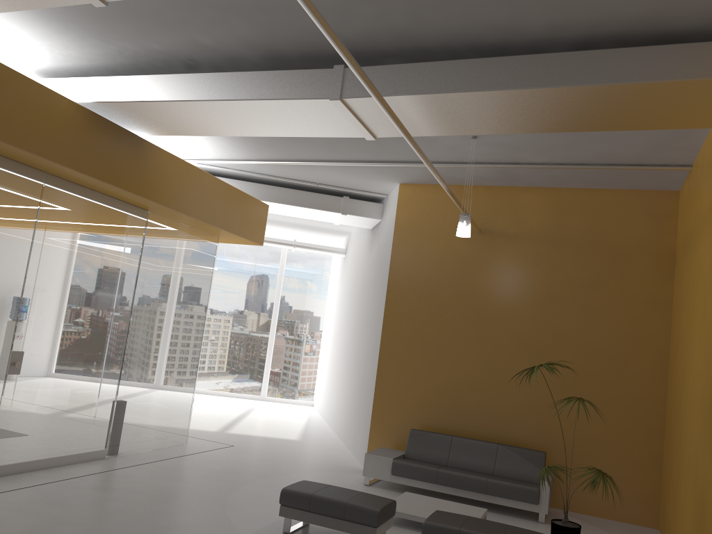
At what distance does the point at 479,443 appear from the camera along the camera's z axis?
850 cm

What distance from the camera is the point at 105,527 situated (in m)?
5.39

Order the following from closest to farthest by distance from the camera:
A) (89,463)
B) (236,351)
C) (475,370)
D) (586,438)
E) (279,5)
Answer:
(279,5), (89,463), (586,438), (475,370), (236,351)

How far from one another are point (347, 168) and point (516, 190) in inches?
102

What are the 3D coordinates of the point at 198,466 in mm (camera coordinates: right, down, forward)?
(-2091, 2644, 8185)

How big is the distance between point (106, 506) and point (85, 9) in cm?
465

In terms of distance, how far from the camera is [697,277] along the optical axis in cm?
649

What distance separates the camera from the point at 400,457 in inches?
335

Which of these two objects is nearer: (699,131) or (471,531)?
(471,531)

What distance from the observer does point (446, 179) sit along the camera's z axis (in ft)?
30.8

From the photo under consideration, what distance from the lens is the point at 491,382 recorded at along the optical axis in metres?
8.94

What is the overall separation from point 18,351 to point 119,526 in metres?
2.38

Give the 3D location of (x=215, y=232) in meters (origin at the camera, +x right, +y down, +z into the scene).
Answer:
(-2.18, -0.53, 9.54)

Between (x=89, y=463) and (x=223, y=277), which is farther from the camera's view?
(x=223, y=277)

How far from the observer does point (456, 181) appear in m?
9.44

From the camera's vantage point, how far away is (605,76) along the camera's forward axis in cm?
477

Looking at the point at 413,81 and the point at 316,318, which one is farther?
the point at 316,318

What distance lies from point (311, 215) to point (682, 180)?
612 cm

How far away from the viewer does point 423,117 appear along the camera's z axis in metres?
5.79

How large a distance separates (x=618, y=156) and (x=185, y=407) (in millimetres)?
7068

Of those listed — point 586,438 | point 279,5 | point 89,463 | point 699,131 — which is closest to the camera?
point 279,5

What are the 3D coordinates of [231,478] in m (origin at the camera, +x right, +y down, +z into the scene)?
(-1.56, 2.65, 7.73)

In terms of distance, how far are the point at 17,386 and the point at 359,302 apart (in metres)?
6.63
